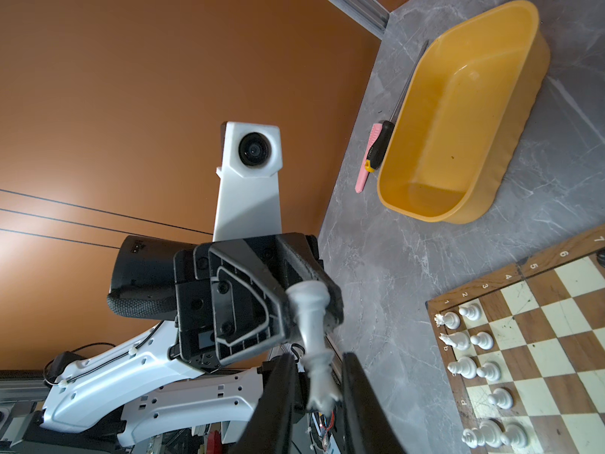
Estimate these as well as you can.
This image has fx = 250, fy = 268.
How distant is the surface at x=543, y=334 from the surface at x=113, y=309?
approx. 14.7 in

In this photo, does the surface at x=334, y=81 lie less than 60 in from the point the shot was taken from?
yep

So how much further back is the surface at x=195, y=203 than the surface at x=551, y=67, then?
approx. 14.5 in

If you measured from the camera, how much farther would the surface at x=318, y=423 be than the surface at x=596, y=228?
approx. 12.2 in

